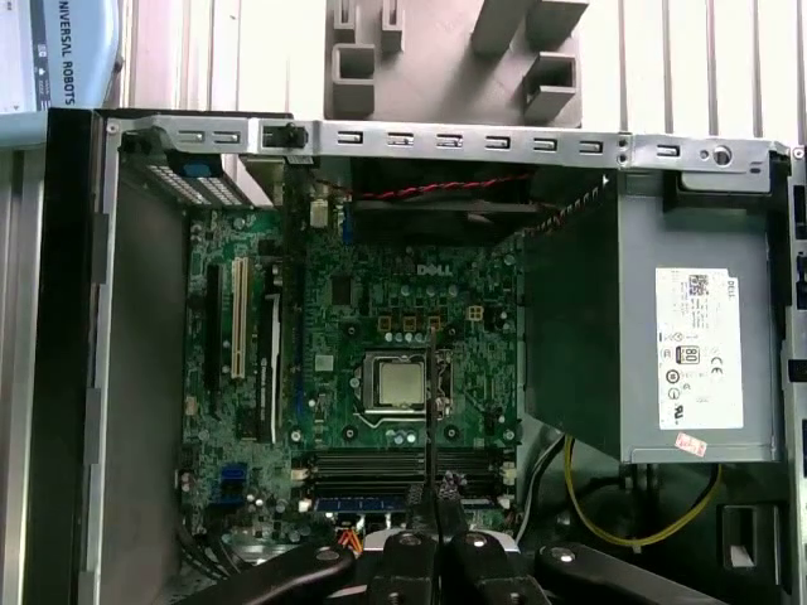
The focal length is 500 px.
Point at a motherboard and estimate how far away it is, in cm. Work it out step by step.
Position in the image: (318, 328)
Opposite edges: (186, 361), (518, 376)
Size in the image = √((518 - 186)² + (376 - 361)²) = 332 px
Real size ≈ 24.6 cm
Depth = focal length × real size / size in the image = 500 × 24.6 / 332 = 37.0 cm
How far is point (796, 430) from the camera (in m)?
0.232
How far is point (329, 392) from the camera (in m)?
0.368
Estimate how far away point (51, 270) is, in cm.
20.8
